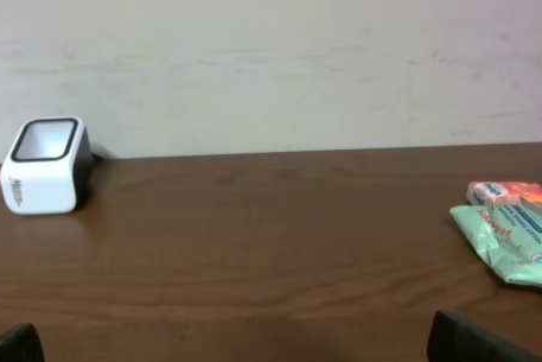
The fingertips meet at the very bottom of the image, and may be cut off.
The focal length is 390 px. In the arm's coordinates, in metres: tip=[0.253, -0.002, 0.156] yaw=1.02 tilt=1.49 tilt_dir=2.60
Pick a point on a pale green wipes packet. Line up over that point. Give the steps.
Pale green wipes packet: pixel (534, 254)
Where the gripper would land: below the image
Offset right in the image: about 0.251 m
Offset up in the image: about 0.199 m
Image right, in the arm's axes = (cos(yaw), sin(yaw)) = (cos(1.02), sin(1.02)) = (0.523, 0.852)
Image up, in the arm's axes = (-sin(yaw), cos(yaw)) = (-0.852, 0.523)
Move = offset right * image right + offset up * image up = 0.251 * (0.523, 0.852) + 0.199 * (-0.852, 0.523) = (-0.038, 0.318) m
Target = tip + move = (0.253, -0.002) + (-0.038, 0.318) = (0.215, 0.316) m
Length of the move = sqrt((-0.038)^2 + 0.318^2) = 0.320 m
Already lined up (within 0.02 m)? 0.320 >= 0.02, so no
